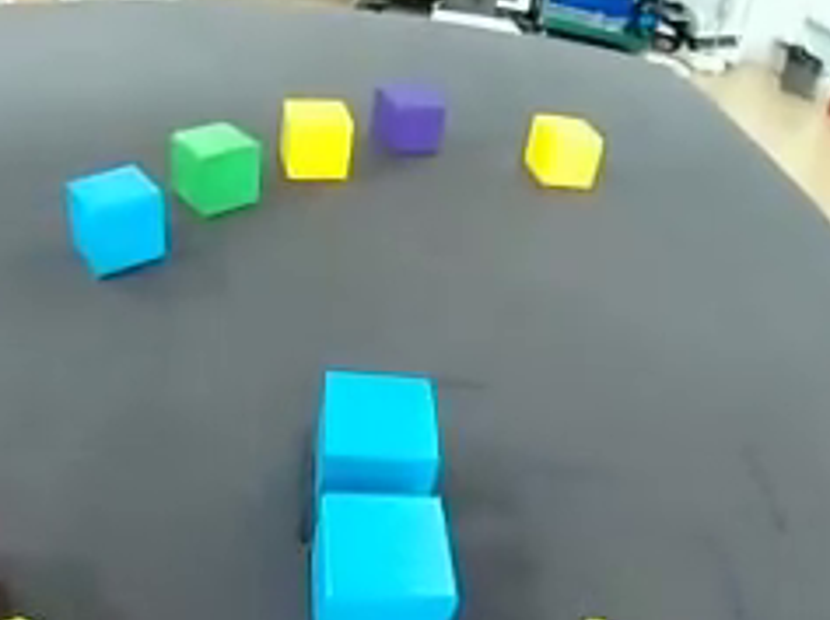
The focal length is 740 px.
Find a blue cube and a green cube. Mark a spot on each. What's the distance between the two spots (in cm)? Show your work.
Blue cube: at (386, 590), depth ≈ 15.7 cm
Green cube: at (215, 155), depth ≈ 30.7 cm
Gap in the image plane ≈ 15.4 cm
Depth gap = 30.7 - 15.7 = 15.0 cm
Total distance = √(gap in the image plane² + depth gap²) = √(15.4² + 15.0²) = 21.5 cm
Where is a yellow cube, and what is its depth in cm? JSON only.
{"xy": [565, 152], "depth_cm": 37.2}
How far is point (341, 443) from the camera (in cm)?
18.9
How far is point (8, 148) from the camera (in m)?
0.361
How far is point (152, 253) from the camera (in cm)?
28.8
